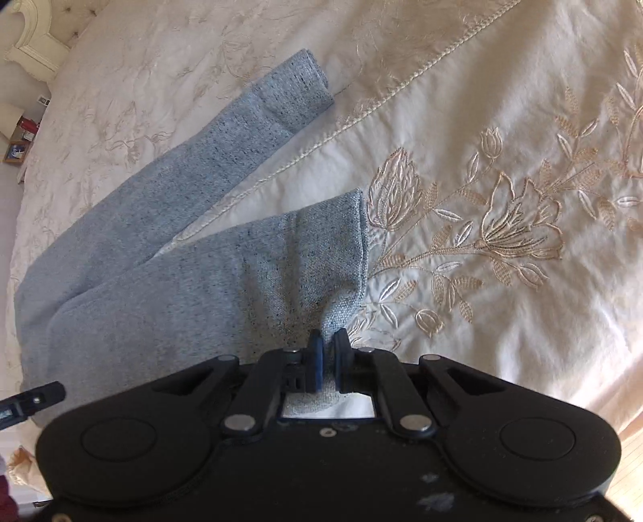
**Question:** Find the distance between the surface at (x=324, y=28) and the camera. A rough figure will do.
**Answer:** The camera is 22 cm from the surface at (x=324, y=28).

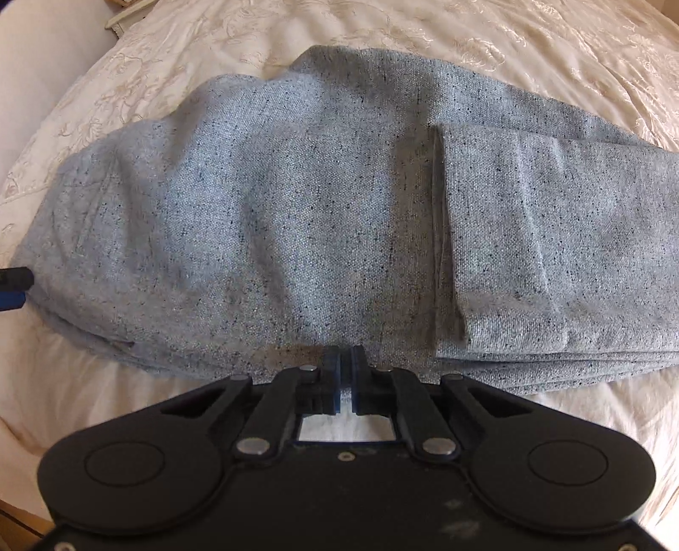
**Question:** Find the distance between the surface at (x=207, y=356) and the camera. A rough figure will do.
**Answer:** The camera is 13 cm from the surface at (x=207, y=356).

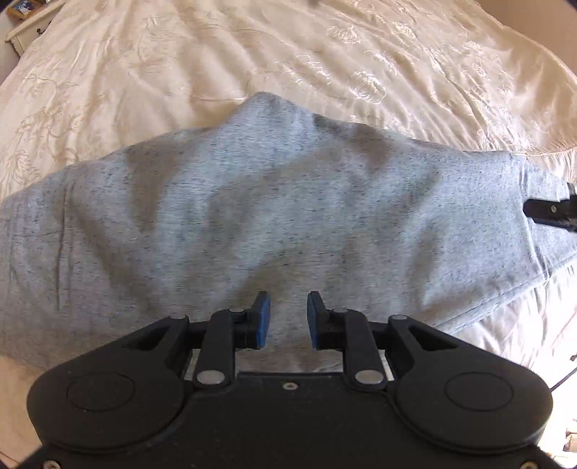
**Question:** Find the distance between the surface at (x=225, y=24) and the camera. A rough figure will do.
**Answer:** The camera is 25 cm from the surface at (x=225, y=24).

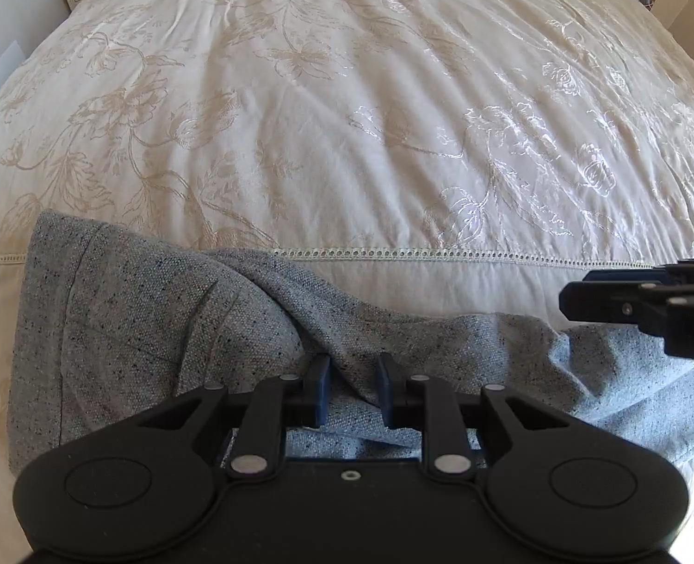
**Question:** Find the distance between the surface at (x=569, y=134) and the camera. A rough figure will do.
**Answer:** The camera is 24 cm from the surface at (x=569, y=134).

